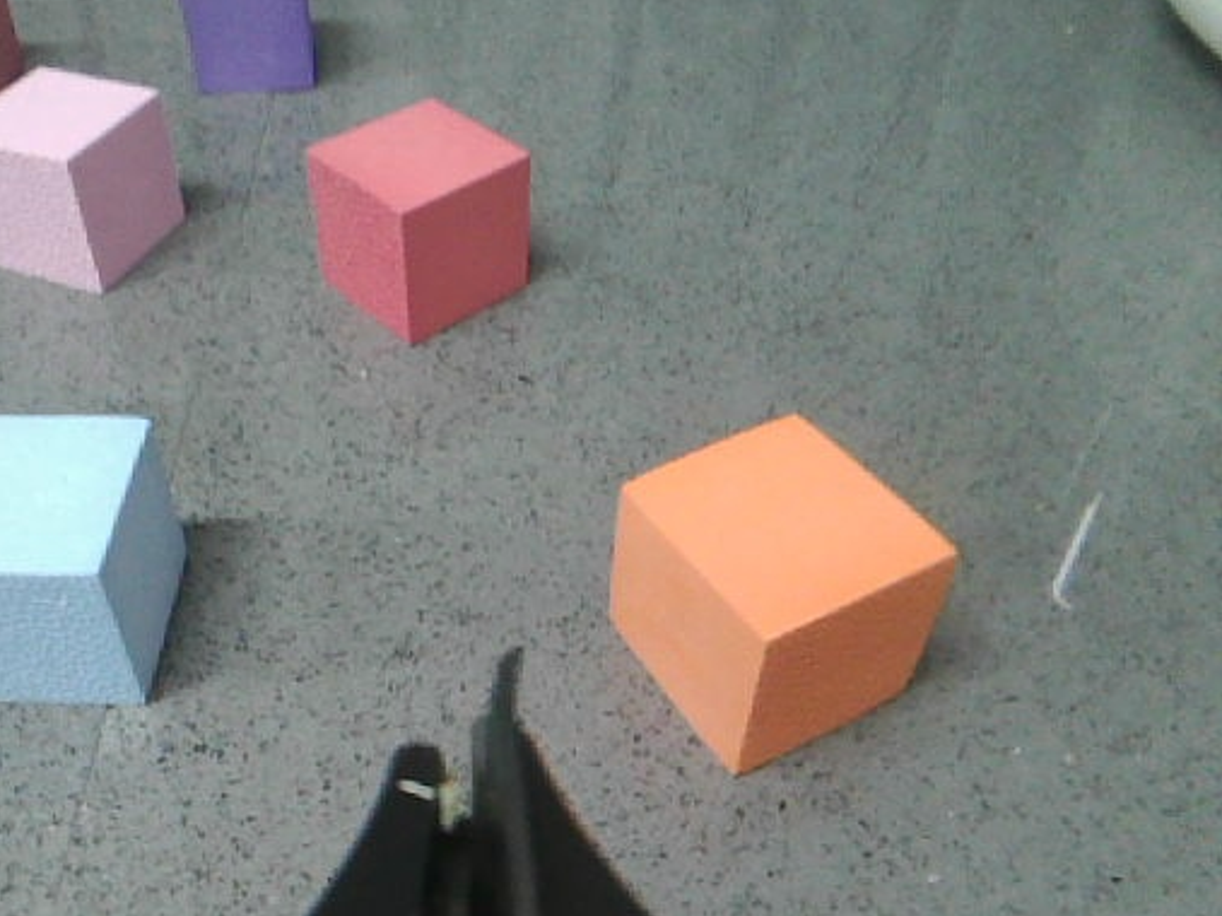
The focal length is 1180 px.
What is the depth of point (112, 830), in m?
0.32
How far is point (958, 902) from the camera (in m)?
0.29
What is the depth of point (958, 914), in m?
0.29
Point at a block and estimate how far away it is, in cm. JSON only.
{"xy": [782, 584], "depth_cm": 28.7}
